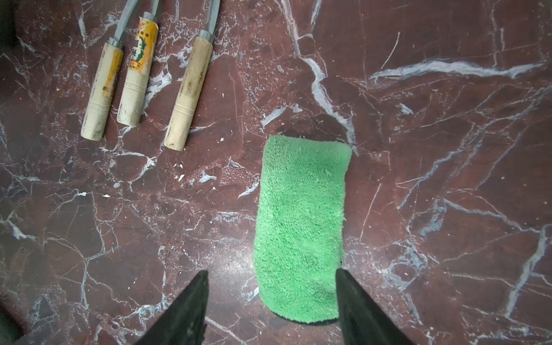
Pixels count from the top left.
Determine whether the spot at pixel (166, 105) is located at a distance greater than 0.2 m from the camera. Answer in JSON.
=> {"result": true}
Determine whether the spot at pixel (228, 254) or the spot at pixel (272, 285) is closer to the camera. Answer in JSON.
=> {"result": "spot at pixel (272, 285)"}
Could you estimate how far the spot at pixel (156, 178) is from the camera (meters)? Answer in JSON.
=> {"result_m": 0.28}
